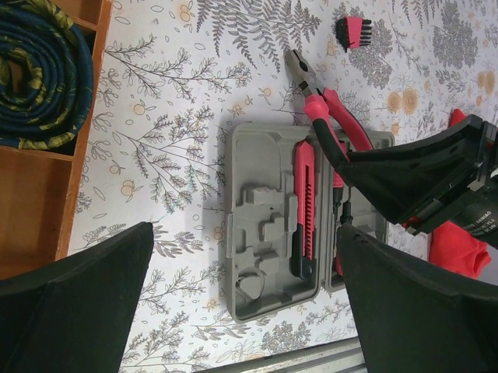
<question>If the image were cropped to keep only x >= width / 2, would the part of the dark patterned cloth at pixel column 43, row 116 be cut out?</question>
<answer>Yes.</answer>
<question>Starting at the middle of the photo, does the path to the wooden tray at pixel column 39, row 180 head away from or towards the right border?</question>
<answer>Away from.</answer>
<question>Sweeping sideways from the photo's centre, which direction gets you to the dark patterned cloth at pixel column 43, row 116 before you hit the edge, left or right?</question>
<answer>Left.</answer>
